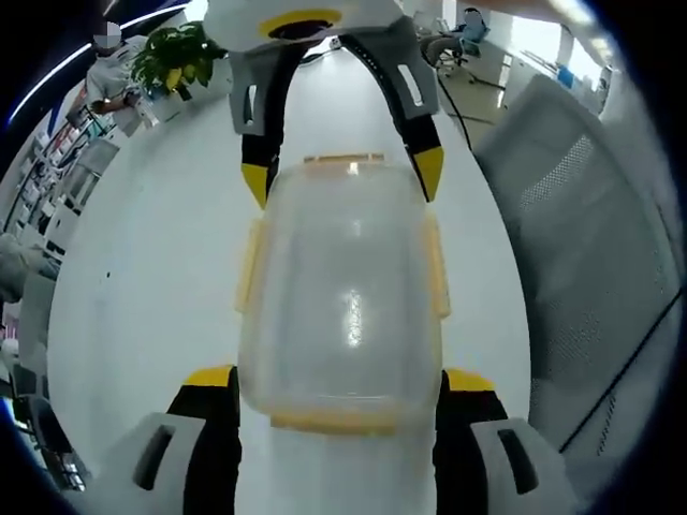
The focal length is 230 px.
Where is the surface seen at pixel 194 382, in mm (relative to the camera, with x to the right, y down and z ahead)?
(-64, 52, 75)

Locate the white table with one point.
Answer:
(140, 290)

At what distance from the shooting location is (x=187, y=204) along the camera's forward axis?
269mm

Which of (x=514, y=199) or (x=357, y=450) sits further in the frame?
(x=514, y=199)

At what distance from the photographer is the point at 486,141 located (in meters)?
0.23

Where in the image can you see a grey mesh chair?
(580,246)

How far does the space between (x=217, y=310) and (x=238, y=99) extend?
0.19m

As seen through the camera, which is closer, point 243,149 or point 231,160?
point 243,149

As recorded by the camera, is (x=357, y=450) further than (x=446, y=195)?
No

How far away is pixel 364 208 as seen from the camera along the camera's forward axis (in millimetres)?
166

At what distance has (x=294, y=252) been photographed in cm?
16.4

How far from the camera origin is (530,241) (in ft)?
0.61

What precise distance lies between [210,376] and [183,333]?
0.15 m

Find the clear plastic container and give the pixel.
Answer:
[341, 300]

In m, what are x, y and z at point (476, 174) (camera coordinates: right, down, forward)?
(0.173, -0.116, 0.236)

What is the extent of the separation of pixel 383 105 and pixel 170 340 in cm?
46.4

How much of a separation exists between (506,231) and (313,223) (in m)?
0.21

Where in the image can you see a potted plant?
[177, 54]

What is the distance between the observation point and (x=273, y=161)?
14.1 centimetres

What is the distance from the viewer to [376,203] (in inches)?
6.53

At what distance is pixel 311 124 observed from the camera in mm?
307
